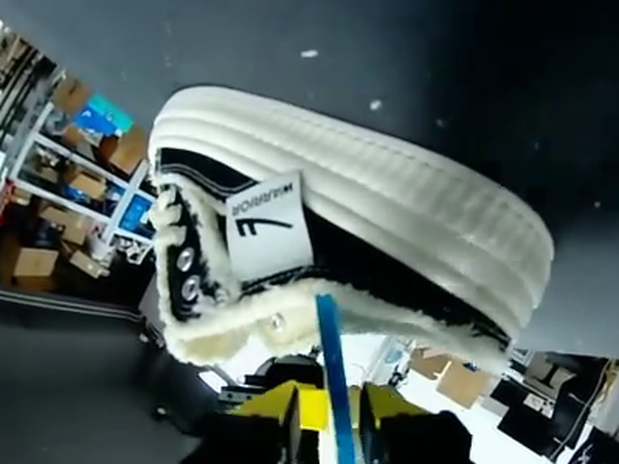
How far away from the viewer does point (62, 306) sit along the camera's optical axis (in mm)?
2718

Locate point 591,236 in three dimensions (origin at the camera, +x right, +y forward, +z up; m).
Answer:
(0.083, 0.069, 0.001)

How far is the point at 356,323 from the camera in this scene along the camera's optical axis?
0.109 m

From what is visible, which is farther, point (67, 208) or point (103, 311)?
point (103, 311)

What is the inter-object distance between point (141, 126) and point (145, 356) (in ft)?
13.587

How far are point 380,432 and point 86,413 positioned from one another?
3.729m

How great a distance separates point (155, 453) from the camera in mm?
2668

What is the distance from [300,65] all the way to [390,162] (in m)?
0.042

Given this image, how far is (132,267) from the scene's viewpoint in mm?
3480

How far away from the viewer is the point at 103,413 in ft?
8.432

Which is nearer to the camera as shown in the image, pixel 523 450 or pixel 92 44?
pixel 92 44

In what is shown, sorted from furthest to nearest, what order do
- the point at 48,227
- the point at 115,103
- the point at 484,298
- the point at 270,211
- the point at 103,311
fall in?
1. the point at 103,311
2. the point at 48,227
3. the point at 115,103
4. the point at 270,211
5. the point at 484,298

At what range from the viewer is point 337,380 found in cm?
8.8

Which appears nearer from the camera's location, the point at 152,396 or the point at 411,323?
the point at 411,323

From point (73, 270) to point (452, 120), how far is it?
3.751 metres

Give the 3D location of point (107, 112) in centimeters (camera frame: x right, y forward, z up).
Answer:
(-89.0, 117.1, 54.4)

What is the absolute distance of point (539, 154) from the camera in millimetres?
61

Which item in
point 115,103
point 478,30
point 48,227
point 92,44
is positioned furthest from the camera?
point 48,227

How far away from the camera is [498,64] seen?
0.156 feet

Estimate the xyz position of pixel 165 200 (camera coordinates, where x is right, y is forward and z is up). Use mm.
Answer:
(-86, 180, 20)

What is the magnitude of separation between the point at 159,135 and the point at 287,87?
0.111m

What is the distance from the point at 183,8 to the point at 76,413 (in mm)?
3678

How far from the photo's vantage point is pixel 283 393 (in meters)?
0.087
